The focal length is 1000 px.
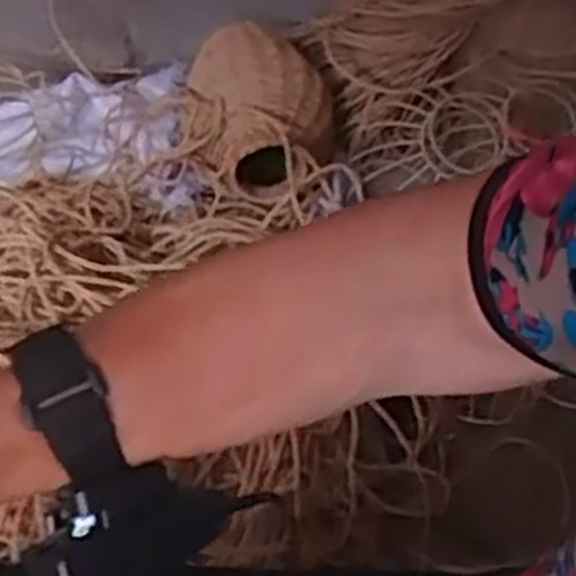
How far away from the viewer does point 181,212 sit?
125.4 centimetres

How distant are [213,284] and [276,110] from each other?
813 mm

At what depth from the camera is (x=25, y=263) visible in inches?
42.10

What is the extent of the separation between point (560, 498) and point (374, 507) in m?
0.181

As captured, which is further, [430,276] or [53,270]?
[53,270]

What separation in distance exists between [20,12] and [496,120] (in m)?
0.644

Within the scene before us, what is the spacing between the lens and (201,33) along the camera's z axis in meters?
1.508

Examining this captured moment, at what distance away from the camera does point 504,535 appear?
3.182 ft

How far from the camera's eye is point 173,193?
4.050 ft

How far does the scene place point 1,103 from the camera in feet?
4.244

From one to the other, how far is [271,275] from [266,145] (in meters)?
0.807

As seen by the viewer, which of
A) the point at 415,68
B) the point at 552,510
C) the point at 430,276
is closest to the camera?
the point at 430,276

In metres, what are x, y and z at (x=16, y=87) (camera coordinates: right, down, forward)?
(-0.352, -0.260, 1.292)

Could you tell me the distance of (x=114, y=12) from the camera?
4.577 feet

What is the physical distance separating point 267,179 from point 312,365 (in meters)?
0.826

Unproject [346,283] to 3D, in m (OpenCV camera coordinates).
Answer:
(0.021, -0.002, 0.365)

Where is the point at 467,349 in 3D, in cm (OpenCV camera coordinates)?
(6.7, 2.3, 37.8)

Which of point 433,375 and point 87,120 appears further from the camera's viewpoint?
point 87,120

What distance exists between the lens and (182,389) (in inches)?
14.21

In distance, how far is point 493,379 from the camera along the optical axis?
1.272 feet

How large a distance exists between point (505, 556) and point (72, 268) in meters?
0.518

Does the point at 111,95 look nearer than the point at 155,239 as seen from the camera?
No

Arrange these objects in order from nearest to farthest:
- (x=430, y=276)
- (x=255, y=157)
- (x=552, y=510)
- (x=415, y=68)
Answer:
(x=430, y=276) < (x=552, y=510) < (x=255, y=157) < (x=415, y=68)
